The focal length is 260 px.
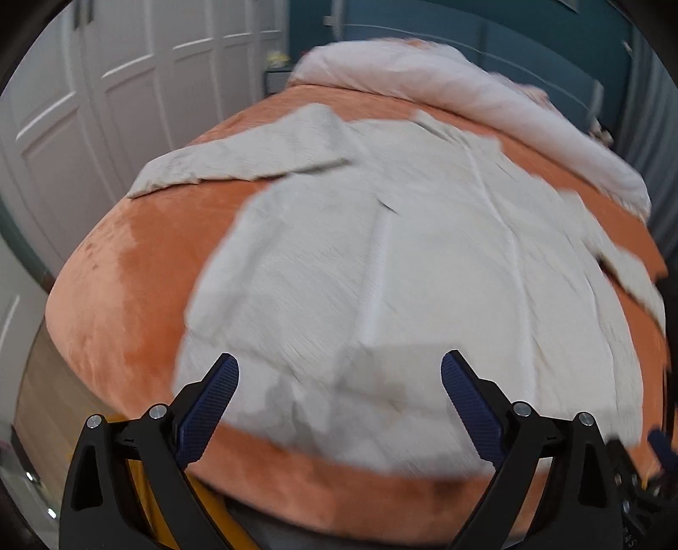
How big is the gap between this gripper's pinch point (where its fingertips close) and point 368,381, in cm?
4.8

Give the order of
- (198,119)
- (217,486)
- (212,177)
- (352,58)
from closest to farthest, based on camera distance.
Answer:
(217,486)
(212,177)
(352,58)
(198,119)

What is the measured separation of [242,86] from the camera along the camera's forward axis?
1226 mm

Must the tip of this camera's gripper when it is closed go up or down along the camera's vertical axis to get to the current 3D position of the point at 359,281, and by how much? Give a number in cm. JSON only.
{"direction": "up", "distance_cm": 3.6}

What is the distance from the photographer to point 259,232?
0.765 feet

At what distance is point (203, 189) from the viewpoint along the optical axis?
33.8cm

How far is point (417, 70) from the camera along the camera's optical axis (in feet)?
2.199

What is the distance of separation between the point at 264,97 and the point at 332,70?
3.516ft

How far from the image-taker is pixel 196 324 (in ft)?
0.582

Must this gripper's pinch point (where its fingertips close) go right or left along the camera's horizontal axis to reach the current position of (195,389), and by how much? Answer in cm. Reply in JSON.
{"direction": "left", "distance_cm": 5.3}

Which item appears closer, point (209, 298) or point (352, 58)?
point (209, 298)

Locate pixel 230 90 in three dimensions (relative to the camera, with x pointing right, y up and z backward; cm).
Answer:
(-66.6, 116.2, -114.8)

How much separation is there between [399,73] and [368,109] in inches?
11.03

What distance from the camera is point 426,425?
0.146 m

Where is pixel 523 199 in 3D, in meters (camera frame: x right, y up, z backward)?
(0.325, 0.150, -0.368)

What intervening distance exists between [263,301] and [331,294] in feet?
0.171

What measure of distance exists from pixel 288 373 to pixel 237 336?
4.7 centimetres

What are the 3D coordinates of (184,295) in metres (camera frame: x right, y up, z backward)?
(-0.156, -0.012, -0.228)

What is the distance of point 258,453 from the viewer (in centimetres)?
15.4

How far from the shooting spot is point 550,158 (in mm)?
642

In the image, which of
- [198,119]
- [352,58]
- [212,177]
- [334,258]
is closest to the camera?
[334,258]

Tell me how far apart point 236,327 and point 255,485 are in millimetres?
121

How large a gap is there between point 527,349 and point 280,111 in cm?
73.3

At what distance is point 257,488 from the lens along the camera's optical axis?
0.449 feet

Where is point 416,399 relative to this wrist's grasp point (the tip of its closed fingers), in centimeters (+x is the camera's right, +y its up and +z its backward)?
(4.9, -4.1, -2.5)

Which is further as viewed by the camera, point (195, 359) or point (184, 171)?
point (184, 171)

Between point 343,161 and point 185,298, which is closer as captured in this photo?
point 185,298
